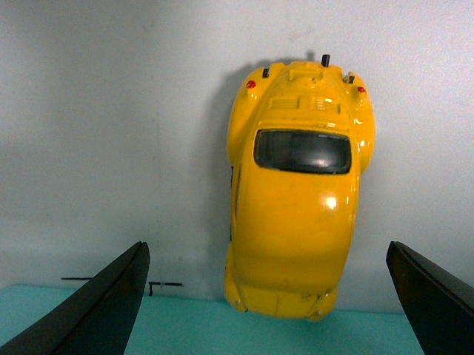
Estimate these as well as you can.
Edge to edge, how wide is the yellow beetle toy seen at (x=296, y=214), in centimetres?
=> 3.6
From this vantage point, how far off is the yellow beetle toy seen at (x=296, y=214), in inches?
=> 3.1
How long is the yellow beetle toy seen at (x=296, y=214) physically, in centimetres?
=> 8.3
